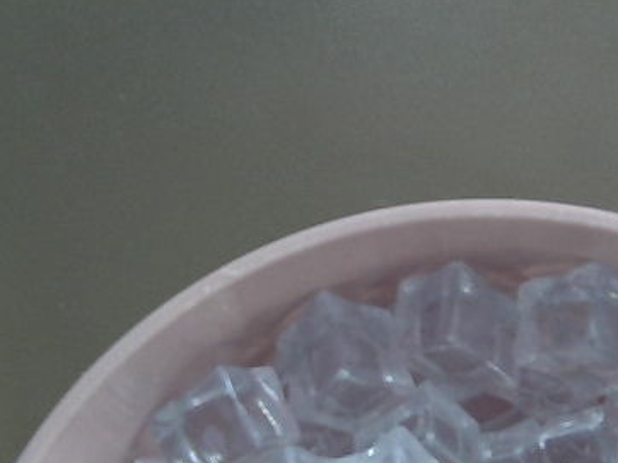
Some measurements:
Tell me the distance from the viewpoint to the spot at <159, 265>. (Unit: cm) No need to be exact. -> 25 centimetres.
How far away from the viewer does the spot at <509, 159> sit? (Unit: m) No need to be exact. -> 0.24 metres.
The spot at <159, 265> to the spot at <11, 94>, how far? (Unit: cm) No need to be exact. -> 8 centimetres.
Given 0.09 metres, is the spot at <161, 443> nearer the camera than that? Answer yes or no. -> No.
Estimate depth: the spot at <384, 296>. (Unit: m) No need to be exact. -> 0.18 metres.
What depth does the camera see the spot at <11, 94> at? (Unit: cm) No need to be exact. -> 27 centimetres.
